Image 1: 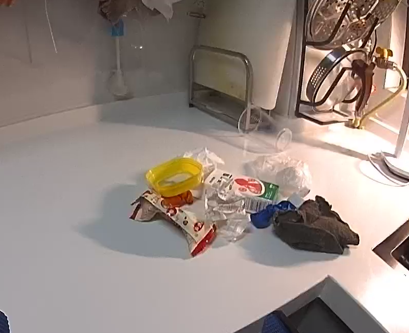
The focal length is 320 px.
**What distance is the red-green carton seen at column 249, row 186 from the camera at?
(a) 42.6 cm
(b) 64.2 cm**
(a) 42.6 cm

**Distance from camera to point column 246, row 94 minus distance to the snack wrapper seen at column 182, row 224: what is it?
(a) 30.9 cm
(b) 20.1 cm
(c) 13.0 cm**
(a) 30.9 cm

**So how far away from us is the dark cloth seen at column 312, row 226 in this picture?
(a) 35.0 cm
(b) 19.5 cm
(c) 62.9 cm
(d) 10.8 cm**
(a) 35.0 cm

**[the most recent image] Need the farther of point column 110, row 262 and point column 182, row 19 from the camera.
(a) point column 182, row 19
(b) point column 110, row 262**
(a) point column 182, row 19

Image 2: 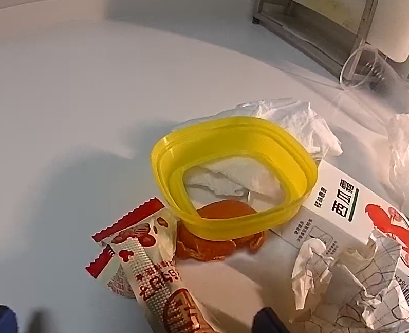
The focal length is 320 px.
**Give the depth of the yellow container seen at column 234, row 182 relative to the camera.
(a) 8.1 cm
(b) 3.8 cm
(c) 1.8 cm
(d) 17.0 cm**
(d) 17.0 cm

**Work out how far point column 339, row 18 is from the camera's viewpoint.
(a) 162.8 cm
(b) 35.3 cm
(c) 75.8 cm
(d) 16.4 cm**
(b) 35.3 cm

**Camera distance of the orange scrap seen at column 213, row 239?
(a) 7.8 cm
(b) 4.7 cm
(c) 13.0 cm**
(c) 13.0 cm

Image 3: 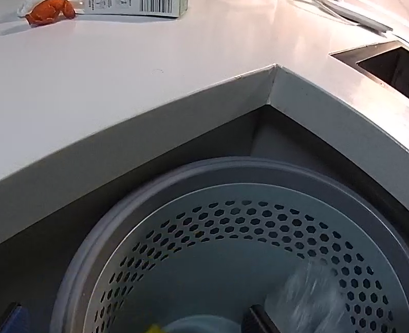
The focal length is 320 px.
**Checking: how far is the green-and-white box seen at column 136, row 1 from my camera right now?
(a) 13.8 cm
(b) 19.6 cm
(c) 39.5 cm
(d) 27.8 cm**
(d) 27.8 cm

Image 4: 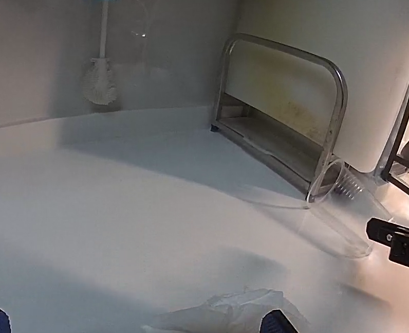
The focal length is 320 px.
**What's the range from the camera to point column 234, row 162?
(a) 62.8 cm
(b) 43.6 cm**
(b) 43.6 cm

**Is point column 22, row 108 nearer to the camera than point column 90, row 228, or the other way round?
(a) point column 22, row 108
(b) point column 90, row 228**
(b) point column 90, row 228

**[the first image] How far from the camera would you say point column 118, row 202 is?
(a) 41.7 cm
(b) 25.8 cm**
(a) 41.7 cm

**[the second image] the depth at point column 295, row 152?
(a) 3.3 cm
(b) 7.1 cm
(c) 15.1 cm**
(c) 15.1 cm

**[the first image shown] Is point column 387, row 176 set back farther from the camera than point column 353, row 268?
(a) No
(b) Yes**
(b) Yes

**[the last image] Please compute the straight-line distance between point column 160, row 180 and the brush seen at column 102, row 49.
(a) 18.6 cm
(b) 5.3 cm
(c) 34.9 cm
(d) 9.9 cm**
(a) 18.6 cm

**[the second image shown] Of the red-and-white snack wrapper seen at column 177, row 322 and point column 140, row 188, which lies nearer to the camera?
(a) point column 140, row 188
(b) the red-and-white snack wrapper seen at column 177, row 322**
(b) the red-and-white snack wrapper seen at column 177, row 322

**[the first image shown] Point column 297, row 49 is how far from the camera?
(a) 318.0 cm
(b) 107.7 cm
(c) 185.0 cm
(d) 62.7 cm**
(d) 62.7 cm

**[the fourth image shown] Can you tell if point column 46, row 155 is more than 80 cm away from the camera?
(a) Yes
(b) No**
(b) No

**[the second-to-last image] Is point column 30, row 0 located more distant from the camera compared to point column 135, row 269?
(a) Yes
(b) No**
(a) Yes

